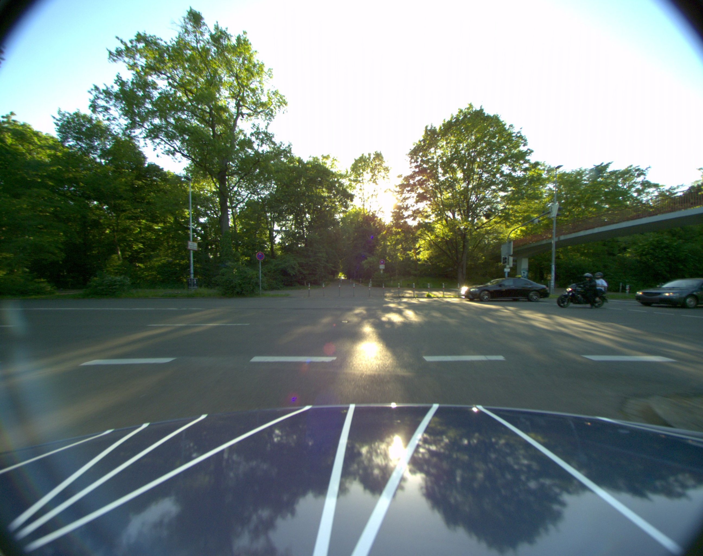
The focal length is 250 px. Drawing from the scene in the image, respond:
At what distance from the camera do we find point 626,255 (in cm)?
2321

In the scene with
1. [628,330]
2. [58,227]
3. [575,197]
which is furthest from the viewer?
[575,197]

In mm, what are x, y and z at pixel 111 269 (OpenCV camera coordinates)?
(-24181, -1069, 24766)

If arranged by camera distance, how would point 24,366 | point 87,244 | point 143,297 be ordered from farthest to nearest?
point 87,244
point 143,297
point 24,366

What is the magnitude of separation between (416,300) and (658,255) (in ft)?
81.9

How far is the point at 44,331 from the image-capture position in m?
7.02

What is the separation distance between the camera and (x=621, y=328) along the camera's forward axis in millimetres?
7274

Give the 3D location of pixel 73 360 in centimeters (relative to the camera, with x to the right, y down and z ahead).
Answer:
(-547, 157, 483)

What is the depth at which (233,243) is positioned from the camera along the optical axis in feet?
84.0

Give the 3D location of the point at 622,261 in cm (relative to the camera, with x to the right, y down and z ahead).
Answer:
(2561, -183, 2343)

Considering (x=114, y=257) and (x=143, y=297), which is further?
(x=114, y=257)

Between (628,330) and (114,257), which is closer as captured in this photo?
(628,330)

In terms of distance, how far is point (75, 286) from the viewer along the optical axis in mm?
24890

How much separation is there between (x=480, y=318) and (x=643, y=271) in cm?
2648

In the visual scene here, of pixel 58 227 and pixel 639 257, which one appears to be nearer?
pixel 58 227

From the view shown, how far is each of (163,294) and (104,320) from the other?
33.1 ft

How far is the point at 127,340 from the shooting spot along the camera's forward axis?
618cm

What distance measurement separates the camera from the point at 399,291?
21.3 meters

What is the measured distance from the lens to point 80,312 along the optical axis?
10.1 meters

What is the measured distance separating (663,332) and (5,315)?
72.2 feet

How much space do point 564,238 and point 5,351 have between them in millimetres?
35620

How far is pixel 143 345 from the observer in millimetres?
5782

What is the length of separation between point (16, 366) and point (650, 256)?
38.2 meters
